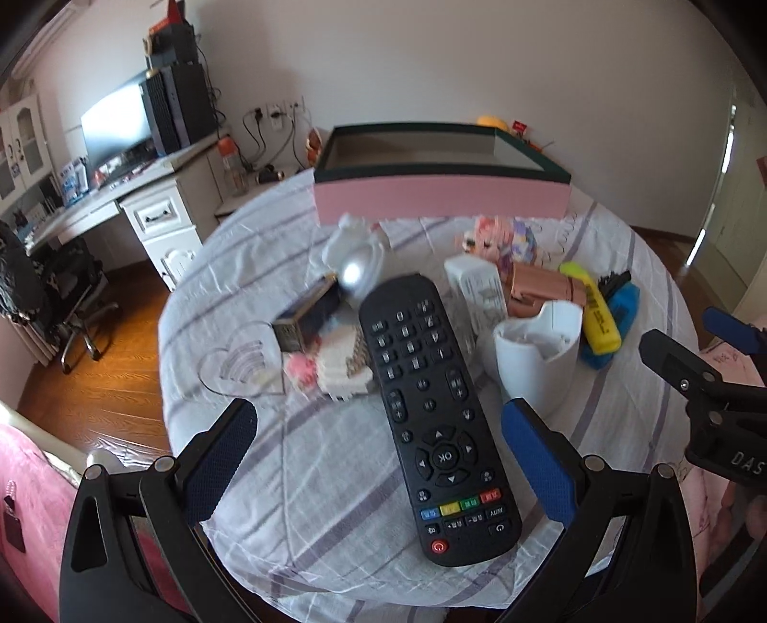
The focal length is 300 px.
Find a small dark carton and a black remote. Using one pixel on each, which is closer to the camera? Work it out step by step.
Small dark carton: pixel (309, 316), depth ≈ 17.8 cm
Black remote: pixel (434, 412), depth ≈ 12.6 cm
Comparison: 12.6 < 17.8
Answer: black remote
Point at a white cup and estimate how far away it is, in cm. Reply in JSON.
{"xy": [535, 357], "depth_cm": 12.1}
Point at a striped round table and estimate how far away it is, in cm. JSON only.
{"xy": [307, 484], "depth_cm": 12.8}
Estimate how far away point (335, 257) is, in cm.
20.8
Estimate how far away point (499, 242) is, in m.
0.21
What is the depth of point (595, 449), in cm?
12.1
